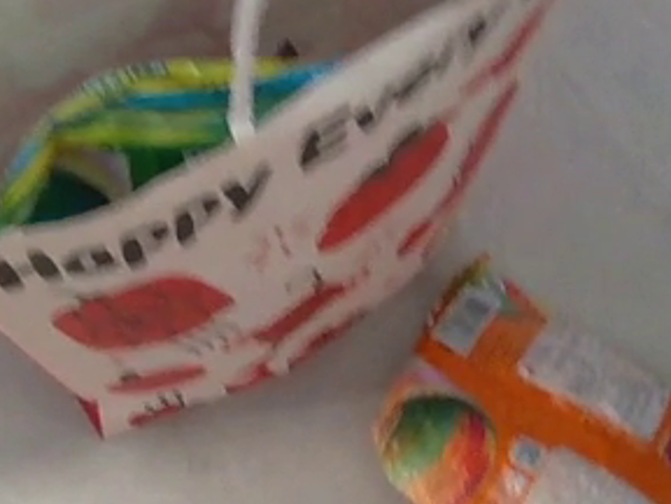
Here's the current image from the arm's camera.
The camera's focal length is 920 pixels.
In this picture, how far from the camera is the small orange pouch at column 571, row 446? Approx. 0.378 m.
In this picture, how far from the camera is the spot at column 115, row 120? Approx. 0.236 m.
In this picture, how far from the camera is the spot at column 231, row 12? Approx. 0.386 m.
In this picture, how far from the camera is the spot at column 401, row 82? Approx. 0.217 m.
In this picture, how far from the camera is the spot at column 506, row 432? Approx. 0.380 m.
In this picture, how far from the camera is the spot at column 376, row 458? Approx. 0.417 m.
